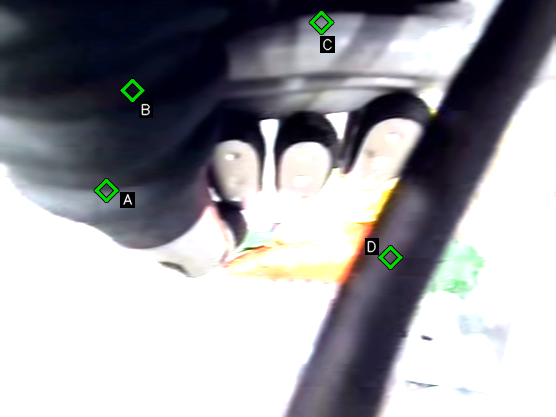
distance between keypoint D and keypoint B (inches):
1.9
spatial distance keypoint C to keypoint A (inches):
2.1
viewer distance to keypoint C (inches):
2.7
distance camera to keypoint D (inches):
2.3
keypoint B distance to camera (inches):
2.1
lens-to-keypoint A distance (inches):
2.6
